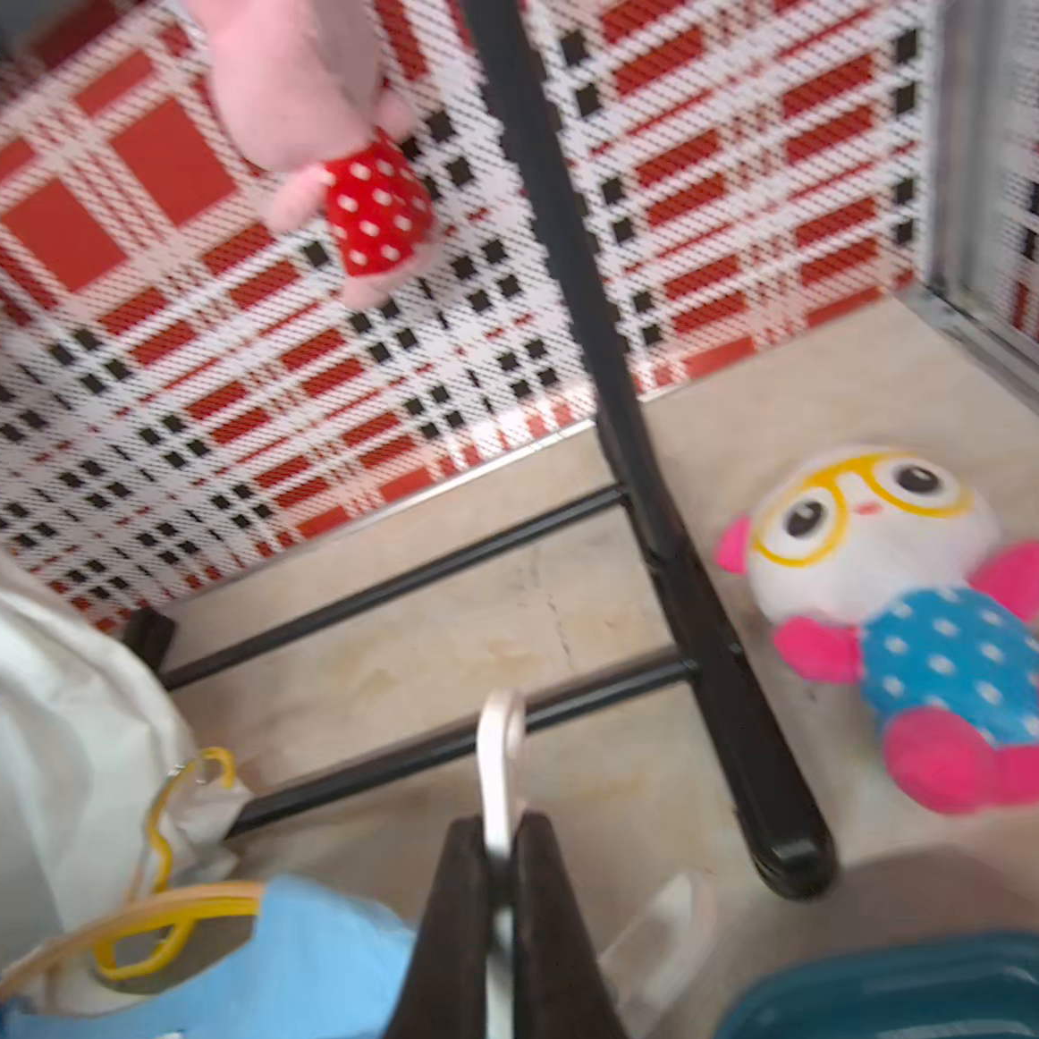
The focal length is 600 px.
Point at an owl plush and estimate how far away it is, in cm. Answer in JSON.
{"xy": [891, 594], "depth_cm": 30.2}
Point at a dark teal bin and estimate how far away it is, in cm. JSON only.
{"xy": [1021, 1003], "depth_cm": 23.1}
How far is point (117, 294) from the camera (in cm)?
53.0
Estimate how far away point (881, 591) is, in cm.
30.4
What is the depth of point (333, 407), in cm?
63.1
